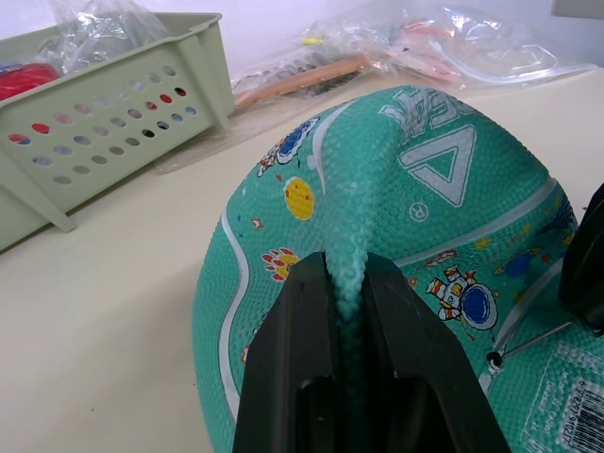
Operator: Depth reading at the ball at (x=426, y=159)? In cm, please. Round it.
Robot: Around 12 cm.
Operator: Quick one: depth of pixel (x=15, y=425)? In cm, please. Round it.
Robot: Close to 20 cm.
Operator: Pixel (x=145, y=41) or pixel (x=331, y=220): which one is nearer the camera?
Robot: pixel (x=331, y=220)
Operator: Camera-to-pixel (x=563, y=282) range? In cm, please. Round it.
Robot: 13 cm from the camera.
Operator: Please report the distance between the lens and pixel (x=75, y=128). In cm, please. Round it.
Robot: Depth: 31 cm.
